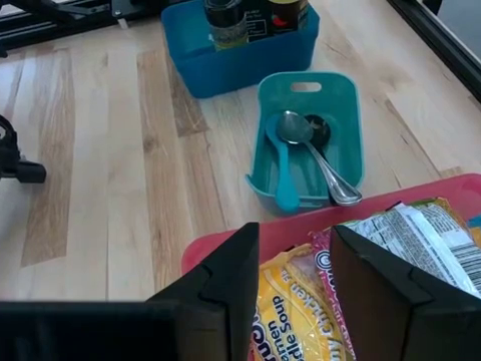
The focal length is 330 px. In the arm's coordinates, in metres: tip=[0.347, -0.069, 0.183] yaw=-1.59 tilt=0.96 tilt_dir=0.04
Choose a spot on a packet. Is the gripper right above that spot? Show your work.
Packet: at (296, 329)
Spot straight below the gripper: (298, 326)
Gap right in the image ≈ -0.002 m
Gap up in the image ≈ -0.002 m
Image right, in the arm's axes = (cos(yaw), sin(yaw)) = (cos(-1.59), sin(-1.59)) = (-0.019, -1.000)
Image up, in the arm's axes = (-sin(yaw), cos(yaw)) = (1.000, -0.019)
Move = gap right × image right + gap up × image up = -0.002 × (-0.019, -1.000) + (-0.002) × (1.000, -0.019) = (-0.002, 0.002) m
Goal = tip + move = (0.347, -0.069) + (-0.002, 0.002) = (0.345, -0.067) m
Distance to move = √((-0.002)² + 0.002²) = 0.003 m
Lined up (within 0.02 m)? 0.003 < 0.02, so yes
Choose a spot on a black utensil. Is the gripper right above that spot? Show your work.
Black utensil: at (320, 125)
Spot straight below the gripper: (298, 326)
Gap right in the image ≈ 0.036 m
Gap up in the image ≈ 0.219 m
Image right, in the arm's axes = (cos(yaw), sin(yaw)) = (cos(-1.59), sin(-1.59)) = (-0.019, -1.000)
Image up, in the arm's axes = (-sin(yaw), cos(yaw)) = (1.000, -0.019)
Move = gap right × image right + gap up × image up = 0.036 × (-0.019, -1.000) + 0.219 × (1.000, -0.019) = (0.218, -0.040) m
Goal = tip + move = (0.347, -0.069) + (0.218, -0.040) = (0.565, -0.109) m
Distance to move = √(0.218² + (-0.040)²) = 0.222 m
Lined up (within 0.02 m)? 0.222 ≥ 0.02, so no
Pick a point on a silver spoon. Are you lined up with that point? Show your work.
Silver spoon: at (293, 126)
Spot straight below the gripper: (298, 326)
Gap right in the image ≈ 0.005 m
Gap up in the image ≈ 0.213 m
Image right, in the arm's axes = (cos(yaw), sin(yaw)) = (cos(-1.59), sin(-1.59)) = (-0.019, -1.000)
Image up, in the arm's axes = (-sin(yaw), cos(yaw)) = (1.000, -0.019)
Move = gap right × image right + gap up × image up = 0.005 × (-0.019, -1.000) + 0.213 × (1.000, -0.019) = (0.213, -0.009) m
Goal = tip + move = (0.347, -0.069) + (0.213, -0.009) = (0.560, -0.078) m
Distance to move = √(0.213² + (-0.009)²) = 0.213 m
Lined up (within 0.02 m)? 0.213 ≥ 0.02, so no
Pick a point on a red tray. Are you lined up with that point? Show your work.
Red tray: at (476, 196)
Spot straight below the gripper: (298, 326)
Gap right in the image ≈ 0.147 m
Gap up in the image ≈ 0.092 m
Image right, in the arm's axes = (cos(yaw), sin(yaw)) = (cos(-1.59), sin(-1.59)) = (-0.019, -1.000)
Image up, in the arm's axes = (-sin(yaw), cos(yaw)) = (1.000, -0.019)
Move = gap right × image right + gap up × image up = 0.147 × (-0.019, -1.000) + 0.092 × (1.000, -0.019) = (0.089, -0.149) m
Goal = tip + move = (0.347, -0.069) + (0.089, -0.149) = (0.436, -0.218) m
Distance to move = √(0.089² + (-0.149)²) = 0.174 m
Lined up (within 0.02 m)? 0.174 ≥ 0.02, so no
